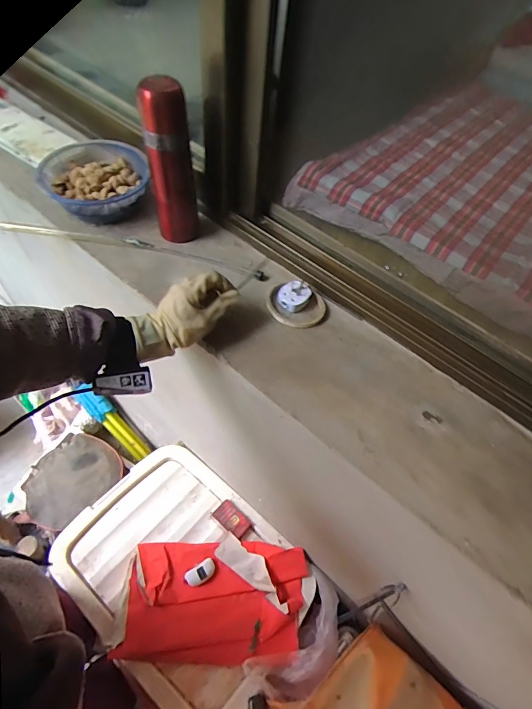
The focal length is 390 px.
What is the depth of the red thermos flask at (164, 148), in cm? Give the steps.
Edges: (156, 75), (184, 242)
True span ≈ 25.6 cm
Apparent span = sqrt((184 - 156)^2 + (242 - 75)^2) = 169 px
Distance = focal length * true span / apparent span = 390 * 25.6 / 169 = 59.1 cm
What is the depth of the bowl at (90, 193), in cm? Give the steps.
Edges: (36, 178), (149, 178)
True span ≈ 20.0 cm
Apparent span = 149 - 36 = 113 px
Distance = focal length * true span / apparent span = 390 * 20.0 / 113 = 69.0 cm
